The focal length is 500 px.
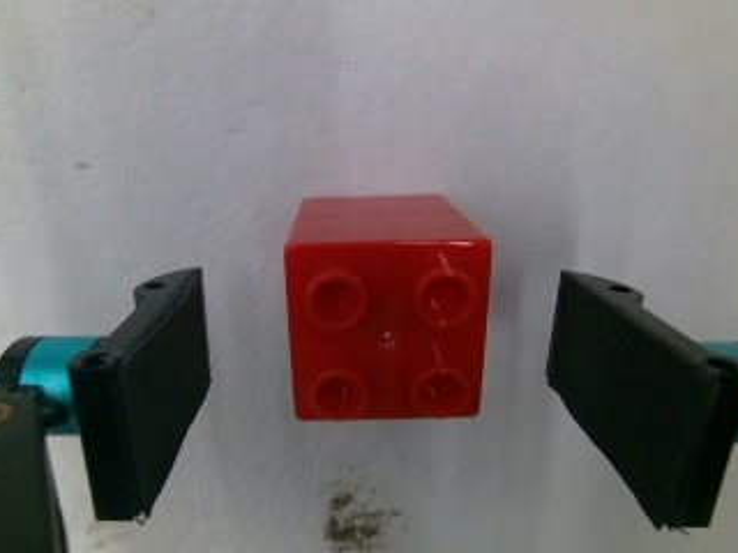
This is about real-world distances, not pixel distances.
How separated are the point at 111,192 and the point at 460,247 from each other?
79 millimetres

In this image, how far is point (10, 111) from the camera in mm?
101

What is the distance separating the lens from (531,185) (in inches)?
4.50

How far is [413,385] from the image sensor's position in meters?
0.080

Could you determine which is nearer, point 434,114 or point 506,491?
point 434,114

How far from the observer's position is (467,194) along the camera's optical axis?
0.114 m

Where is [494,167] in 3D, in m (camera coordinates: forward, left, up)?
(0.112, -0.027, 0.024)

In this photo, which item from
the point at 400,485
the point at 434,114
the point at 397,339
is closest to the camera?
the point at 397,339

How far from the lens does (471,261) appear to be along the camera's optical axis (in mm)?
77

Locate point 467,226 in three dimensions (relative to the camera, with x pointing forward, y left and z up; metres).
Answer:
(0.084, -0.016, 0.008)

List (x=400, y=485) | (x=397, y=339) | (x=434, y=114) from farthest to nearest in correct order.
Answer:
(x=400, y=485) → (x=434, y=114) → (x=397, y=339)

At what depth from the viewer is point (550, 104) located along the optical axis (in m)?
0.109

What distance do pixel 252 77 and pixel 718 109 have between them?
9.9 cm

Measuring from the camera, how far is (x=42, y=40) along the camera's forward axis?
97 millimetres

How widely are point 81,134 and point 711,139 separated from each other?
0.136 metres

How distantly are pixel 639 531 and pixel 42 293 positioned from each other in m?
0.172

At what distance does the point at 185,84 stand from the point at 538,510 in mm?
142

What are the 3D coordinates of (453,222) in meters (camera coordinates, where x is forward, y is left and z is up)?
(0.088, -0.014, 0.009)

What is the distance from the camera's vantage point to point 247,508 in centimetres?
13.7

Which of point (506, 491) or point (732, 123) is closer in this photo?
point (732, 123)

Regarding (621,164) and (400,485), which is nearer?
(621,164)

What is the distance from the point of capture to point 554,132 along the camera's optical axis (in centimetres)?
11.1

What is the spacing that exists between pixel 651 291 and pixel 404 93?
75mm
